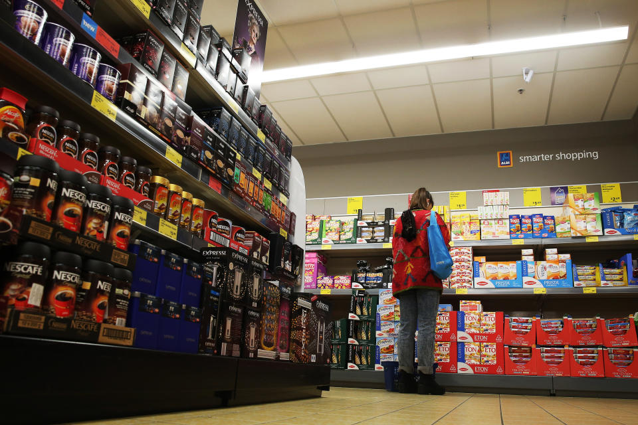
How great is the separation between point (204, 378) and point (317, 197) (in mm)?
5138

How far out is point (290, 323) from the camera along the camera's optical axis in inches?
91.5

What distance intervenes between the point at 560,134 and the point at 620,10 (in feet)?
6.28

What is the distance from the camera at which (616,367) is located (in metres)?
4.00

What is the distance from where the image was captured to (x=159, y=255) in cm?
147

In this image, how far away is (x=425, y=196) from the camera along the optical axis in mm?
3846

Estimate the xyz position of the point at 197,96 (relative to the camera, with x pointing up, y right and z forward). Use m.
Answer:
(0.63, -0.66, 2.60)

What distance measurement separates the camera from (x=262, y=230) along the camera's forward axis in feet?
10.4

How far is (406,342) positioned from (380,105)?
10.0 feet

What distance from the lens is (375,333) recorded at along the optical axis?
468 cm

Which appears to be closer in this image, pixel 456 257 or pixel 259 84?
pixel 259 84

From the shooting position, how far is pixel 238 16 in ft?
11.4

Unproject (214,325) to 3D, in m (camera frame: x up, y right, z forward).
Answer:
(-0.40, -0.37, 1.69)

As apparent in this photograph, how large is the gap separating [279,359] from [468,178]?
4481 mm

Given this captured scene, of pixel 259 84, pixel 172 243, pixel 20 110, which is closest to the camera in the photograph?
pixel 20 110

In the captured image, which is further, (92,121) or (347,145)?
(347,145)

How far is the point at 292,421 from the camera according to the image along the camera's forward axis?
4.59 feet

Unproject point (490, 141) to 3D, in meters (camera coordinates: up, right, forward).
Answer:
(0.90, 2.17, 6.02)

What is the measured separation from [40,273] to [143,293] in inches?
15.0

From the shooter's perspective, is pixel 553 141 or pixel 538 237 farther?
pixel 553 141

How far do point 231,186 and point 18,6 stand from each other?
1295 millimetres

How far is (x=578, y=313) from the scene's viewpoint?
4.88 metres

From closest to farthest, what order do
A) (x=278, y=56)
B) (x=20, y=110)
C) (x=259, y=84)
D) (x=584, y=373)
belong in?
(x=20, y=110) < (x=259, y=84) < (x=584, y=373) < (x=278, y=56)
